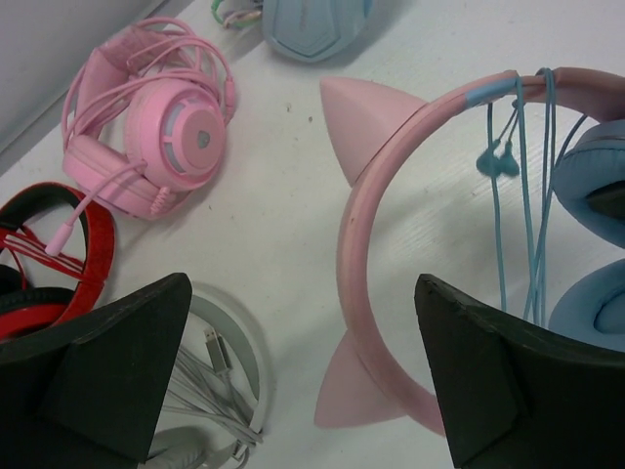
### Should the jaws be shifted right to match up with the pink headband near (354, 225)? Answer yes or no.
yes

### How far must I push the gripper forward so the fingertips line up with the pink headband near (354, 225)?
22 millimetres

